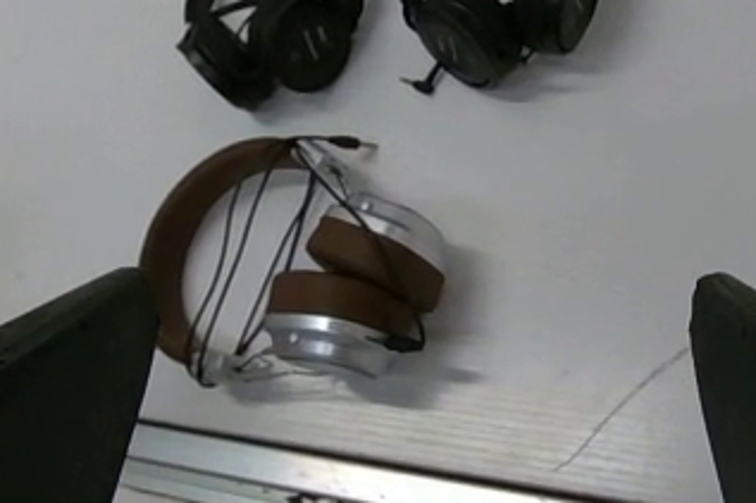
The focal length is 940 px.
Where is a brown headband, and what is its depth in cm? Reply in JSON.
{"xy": [234, 165], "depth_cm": 62.0}
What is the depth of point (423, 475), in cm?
50.9
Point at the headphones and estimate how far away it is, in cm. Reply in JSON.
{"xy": [478, 36], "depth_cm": 55.2}
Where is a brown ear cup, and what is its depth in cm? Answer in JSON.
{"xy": [342, 249], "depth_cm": 50.6}
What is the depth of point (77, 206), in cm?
69.5
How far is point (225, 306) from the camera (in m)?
0.605
